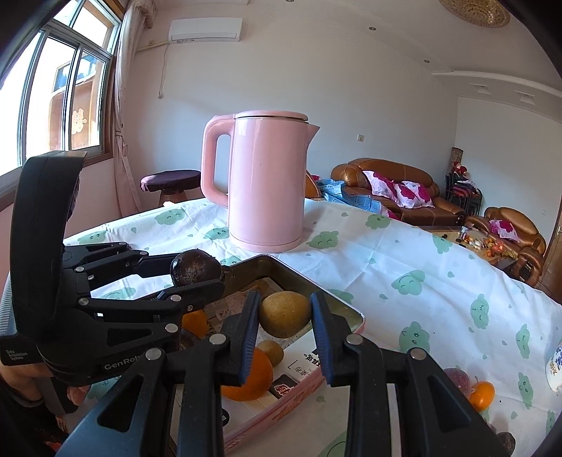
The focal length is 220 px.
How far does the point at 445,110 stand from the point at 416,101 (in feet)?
3.166

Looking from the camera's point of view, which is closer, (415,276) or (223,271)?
(223,271)

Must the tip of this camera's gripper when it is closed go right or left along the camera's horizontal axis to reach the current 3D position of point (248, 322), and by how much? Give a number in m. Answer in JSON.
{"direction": "left", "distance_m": 0.017}

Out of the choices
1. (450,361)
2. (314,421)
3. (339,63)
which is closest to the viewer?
(314,421)

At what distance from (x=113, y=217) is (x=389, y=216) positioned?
2.510m

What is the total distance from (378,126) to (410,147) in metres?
0.751

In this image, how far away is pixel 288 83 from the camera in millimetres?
2000

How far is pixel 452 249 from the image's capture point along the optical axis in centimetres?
29.7

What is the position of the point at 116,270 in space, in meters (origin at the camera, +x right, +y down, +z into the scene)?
(-0.130, 0.022, 0.131)

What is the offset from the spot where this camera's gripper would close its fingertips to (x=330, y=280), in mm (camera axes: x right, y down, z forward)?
(65, 17, 168)

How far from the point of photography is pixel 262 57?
1.767 meters

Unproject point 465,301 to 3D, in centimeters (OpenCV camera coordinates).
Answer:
(29.5, 9.6, 24.7)

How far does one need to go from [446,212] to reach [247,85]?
3.072 meters

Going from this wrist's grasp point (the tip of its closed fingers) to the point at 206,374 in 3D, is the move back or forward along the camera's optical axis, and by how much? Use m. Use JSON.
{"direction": "back", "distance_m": 0.070}

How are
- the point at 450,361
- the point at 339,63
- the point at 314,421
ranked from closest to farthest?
the point at 314,421 → the point at 450,361 → the point at 339,63

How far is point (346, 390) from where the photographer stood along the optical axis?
0.153 metres

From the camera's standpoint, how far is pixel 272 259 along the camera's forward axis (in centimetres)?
26.2

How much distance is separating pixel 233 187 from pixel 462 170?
14.068 ft

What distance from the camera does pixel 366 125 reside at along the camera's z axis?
247.0 centimetres

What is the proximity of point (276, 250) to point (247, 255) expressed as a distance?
5.0cm

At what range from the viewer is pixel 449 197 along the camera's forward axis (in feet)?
9.722

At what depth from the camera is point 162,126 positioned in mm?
1817

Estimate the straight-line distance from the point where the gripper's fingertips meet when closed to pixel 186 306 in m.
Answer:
0.066

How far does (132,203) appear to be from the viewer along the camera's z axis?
5.947 feet

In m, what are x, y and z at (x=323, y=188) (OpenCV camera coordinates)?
(0.267, -0.363, 1.405)

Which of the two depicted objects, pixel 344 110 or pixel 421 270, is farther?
pixel 344 110

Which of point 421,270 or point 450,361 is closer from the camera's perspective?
point 450,361
